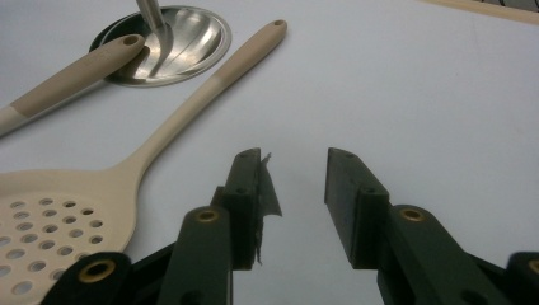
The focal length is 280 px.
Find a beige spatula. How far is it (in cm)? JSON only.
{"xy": [109, 57], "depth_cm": 24.5}
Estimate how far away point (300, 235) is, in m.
0.176
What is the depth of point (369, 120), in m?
0.233
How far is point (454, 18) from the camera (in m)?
0.325
